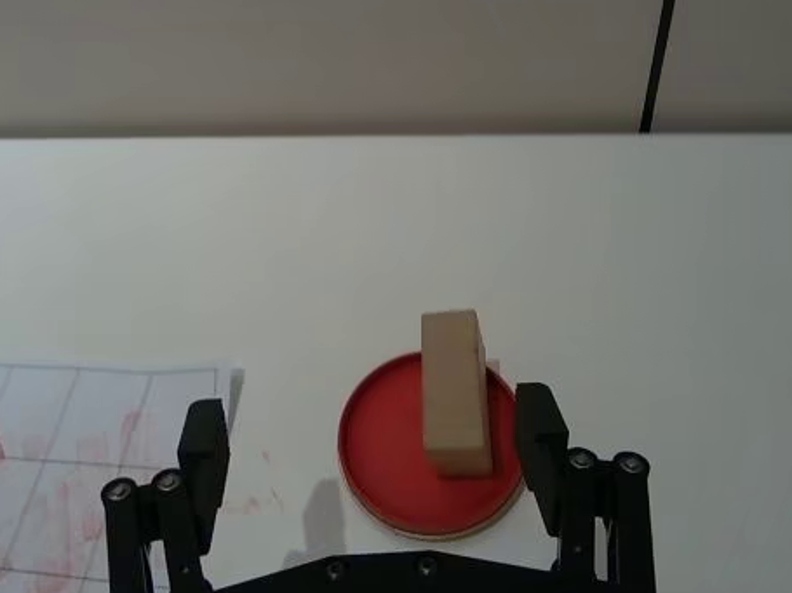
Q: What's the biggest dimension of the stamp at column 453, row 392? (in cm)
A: 5.8 cm
